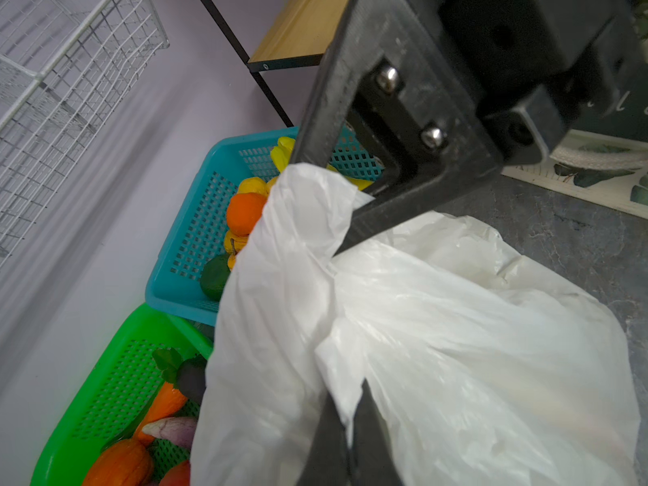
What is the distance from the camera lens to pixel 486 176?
0.282 feet

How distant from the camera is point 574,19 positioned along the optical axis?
0.183 ft

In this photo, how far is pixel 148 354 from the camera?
0.42m

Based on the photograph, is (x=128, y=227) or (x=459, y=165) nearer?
(x=459, y=165)

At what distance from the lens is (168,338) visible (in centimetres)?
42.7

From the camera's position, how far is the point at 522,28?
0.06 metres

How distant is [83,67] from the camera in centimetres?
21.0

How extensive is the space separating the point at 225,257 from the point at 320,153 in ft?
1.23

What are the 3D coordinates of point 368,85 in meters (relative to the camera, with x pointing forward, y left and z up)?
(0.083, -0.014, 0.045)

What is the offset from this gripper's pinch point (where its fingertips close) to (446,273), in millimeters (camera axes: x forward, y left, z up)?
(20, -47, 37)

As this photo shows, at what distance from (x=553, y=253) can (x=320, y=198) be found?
31.2 cm

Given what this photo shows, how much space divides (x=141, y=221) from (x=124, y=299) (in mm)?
108

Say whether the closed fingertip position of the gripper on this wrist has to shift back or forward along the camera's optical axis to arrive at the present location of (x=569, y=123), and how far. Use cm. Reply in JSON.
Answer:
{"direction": "back", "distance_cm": 2.4}

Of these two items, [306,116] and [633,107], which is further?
[633,107]

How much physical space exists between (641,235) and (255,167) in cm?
49.8

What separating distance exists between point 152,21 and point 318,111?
260 mm

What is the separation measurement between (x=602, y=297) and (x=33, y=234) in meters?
0.60

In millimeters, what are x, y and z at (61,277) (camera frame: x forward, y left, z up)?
(358, 318, -39)

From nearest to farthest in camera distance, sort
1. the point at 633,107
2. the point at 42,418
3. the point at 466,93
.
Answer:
the point at 466,93 < the point at 633,107 < the point at 42,418

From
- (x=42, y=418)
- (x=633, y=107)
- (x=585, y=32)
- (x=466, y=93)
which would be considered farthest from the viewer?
(x=42, y=418)

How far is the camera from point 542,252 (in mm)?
281

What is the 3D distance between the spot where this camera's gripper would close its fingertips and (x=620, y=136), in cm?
30.0

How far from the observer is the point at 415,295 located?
0.360 ft

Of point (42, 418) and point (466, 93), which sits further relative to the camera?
point (42, 418)

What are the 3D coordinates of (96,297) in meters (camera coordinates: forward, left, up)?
(0.388, 0.302, -0.068)

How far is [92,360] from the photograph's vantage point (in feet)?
1.31

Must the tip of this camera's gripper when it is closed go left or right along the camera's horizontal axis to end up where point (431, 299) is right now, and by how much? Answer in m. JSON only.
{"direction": "right", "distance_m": 0.039}
